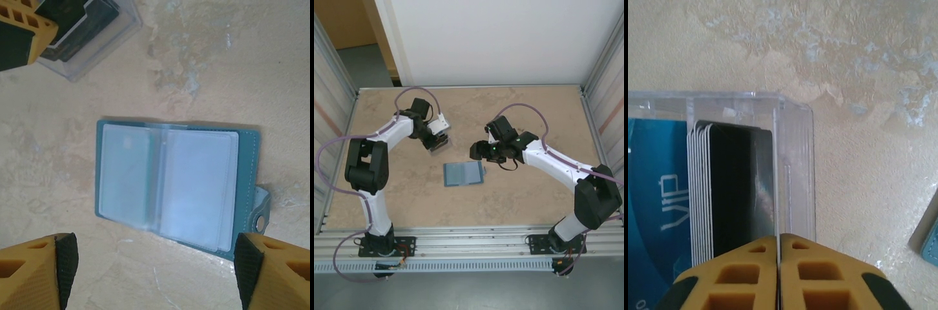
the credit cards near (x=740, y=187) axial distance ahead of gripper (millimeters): 13
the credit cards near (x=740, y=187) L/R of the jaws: left
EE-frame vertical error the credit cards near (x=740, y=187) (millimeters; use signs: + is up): +17
